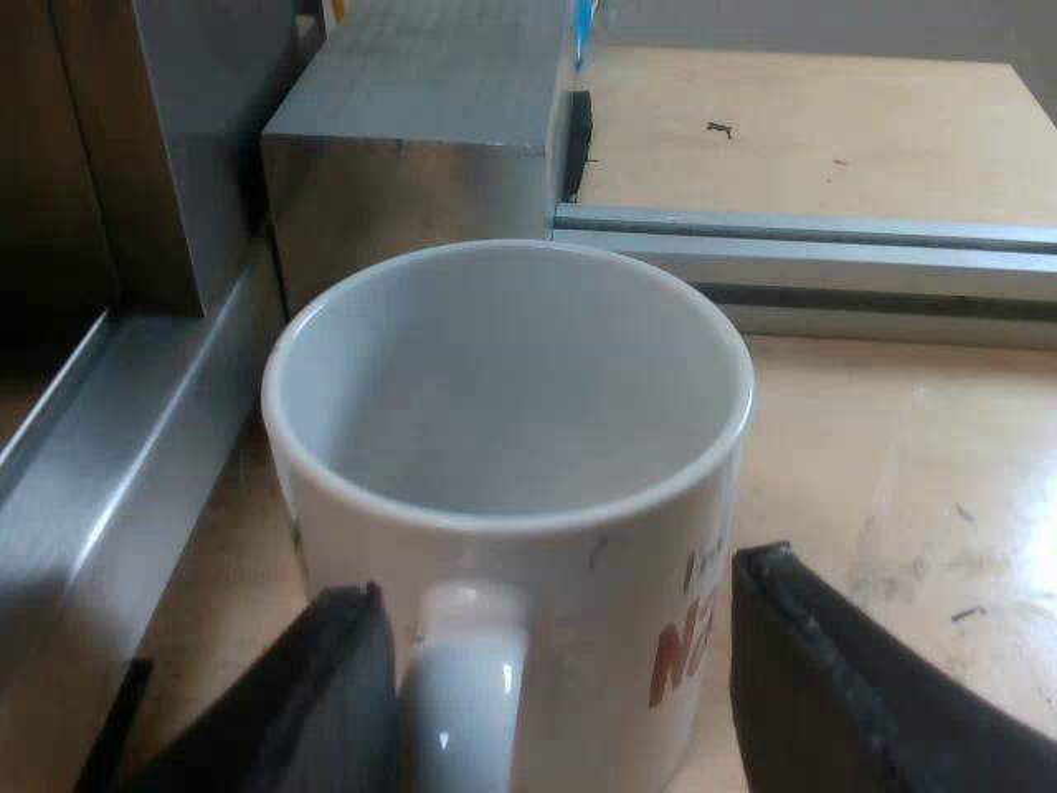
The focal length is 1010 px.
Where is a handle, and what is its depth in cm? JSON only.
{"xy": [471, 694], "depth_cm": 13.2}
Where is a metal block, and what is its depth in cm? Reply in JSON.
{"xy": [413, 149], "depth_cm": 26.9}
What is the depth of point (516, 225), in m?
0.280
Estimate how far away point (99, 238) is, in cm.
24.1
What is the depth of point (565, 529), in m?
0.142
